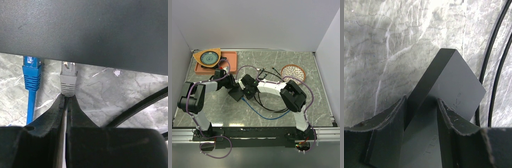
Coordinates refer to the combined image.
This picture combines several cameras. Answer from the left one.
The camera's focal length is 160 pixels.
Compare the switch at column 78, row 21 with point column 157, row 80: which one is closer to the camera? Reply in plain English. Looking at the switch at column 78, row 21 and point column 157, row 80, the camera sits closer to the switch at column 78, row 21.
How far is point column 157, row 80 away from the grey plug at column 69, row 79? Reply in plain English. The real-world distance between point column 157, row 80 and the grey plug at column 69, row 79 is approximately 0.074 m.
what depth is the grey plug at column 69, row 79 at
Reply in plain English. From the viewpoint of this photo, the grey plug at column 69, row 79 is 0.128 m away.
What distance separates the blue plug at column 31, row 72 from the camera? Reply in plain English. From where the picture was taken, the blue plug at column 31, row 72 is about 0.128 m away.
